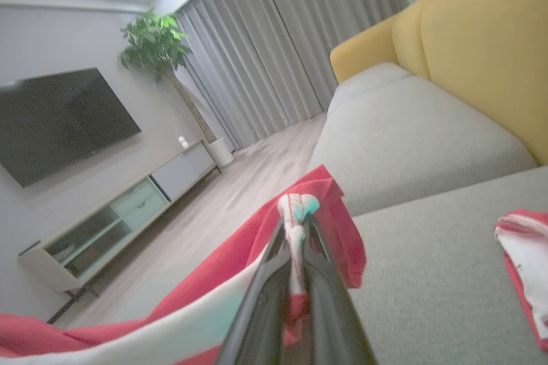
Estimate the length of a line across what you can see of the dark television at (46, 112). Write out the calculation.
Physical size ≈ 72.6 cm
Edges: (30, 79), (71, 164)
Size in the image = √((71 − 30)² + (164 − 79)²) = 94 px
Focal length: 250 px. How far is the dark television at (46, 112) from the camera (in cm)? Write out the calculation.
Depth = focal length × physical size / size in the image = 250 × 72.6 / 94 = 193.1 cm
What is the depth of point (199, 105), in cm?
354.0
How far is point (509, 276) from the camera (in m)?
0.24
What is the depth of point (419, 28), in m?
1.24
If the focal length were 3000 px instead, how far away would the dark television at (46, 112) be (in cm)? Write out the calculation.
Depth = focal length × physical size / size in the image = 3000 × 72.6 / 94 = 2317.0 cm
